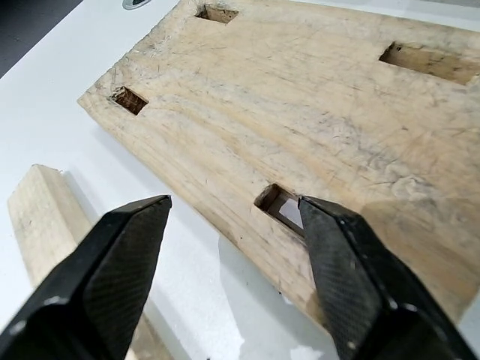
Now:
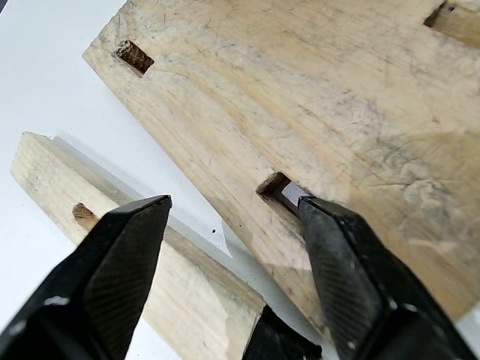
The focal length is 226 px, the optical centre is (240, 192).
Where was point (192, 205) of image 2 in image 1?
[197, 313]
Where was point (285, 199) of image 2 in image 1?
moved
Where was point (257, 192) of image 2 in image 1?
moved
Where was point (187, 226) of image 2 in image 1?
[185, 340]
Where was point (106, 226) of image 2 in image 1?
on the gripper
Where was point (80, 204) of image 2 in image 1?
hidden
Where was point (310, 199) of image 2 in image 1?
on the gripper
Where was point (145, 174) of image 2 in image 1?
hidden
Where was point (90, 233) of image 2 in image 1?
on the gripper
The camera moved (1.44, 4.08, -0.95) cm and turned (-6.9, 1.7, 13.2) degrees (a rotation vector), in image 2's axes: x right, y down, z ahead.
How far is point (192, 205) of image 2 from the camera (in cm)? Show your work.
In image 1: (197, 313)
Lens distortion: small
Without the rotation = (197, 313) rotated by (6.9, -1.7, -13.2) degrees = (217, 287)
Shift in y = 287 - 205 = 82 px
Pixels from centre = 287 - 192 = 95 px
Depth = (focal length · move down - pixels from centre · move ahead) / shift = (226 · 4.08 - 95 · (-0.95)) / 82 = (922.08 - (-90.25)) / 82 = 1012.33 / 82 = 12.3 cm
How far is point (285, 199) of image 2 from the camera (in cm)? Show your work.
In image 1: it moved, so can't triangulate
Depth ≈ 10.4 cm
